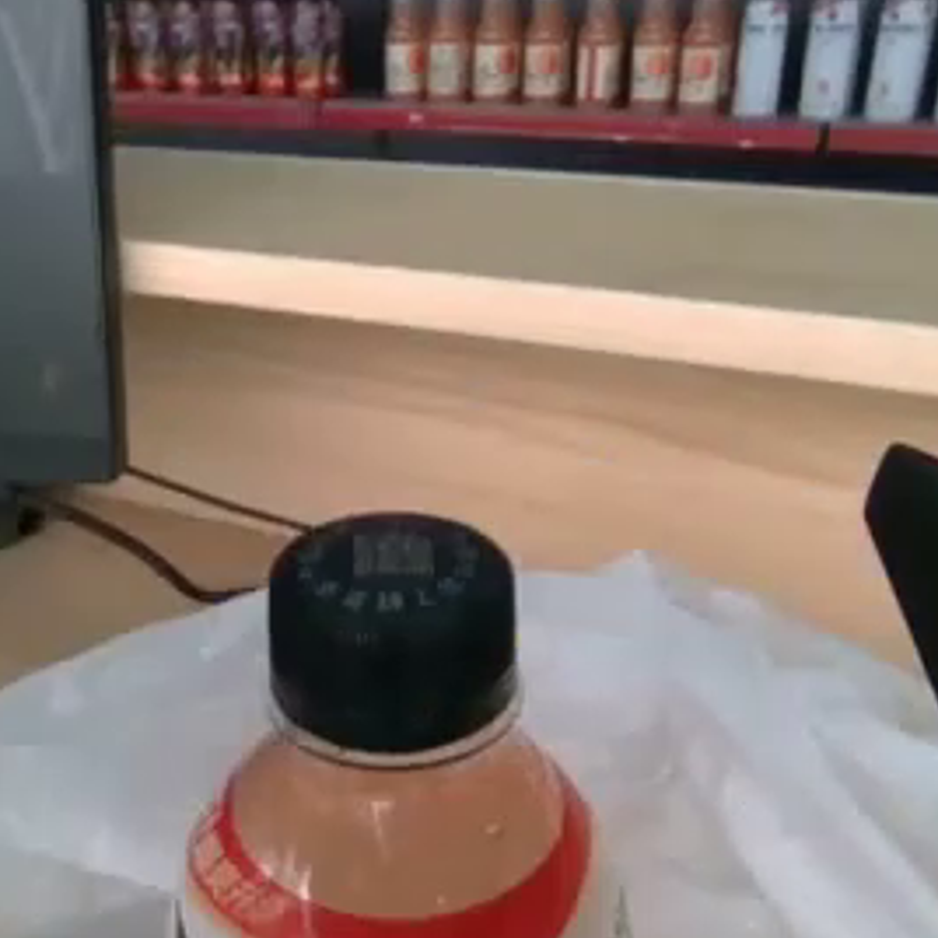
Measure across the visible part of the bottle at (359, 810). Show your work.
Actual span ~ 4.9 cm
Endpoints: (206, 808), (588, 814)
Span in the image = sqrt((588 - 206)**2 + (814 - 808)**2) = 382 px
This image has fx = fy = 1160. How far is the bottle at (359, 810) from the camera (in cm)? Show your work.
Distance = focal length * actual span / span in the image = 1160 * 4.9 / 382 = 14.9 cm
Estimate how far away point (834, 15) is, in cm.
141.9
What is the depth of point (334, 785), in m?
0.14
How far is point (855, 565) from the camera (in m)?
0.42
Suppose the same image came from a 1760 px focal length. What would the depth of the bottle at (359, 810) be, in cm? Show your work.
Distance = focal length * actual span / span in the image = 1760 * 4.9 / 382 = 22.6 cm
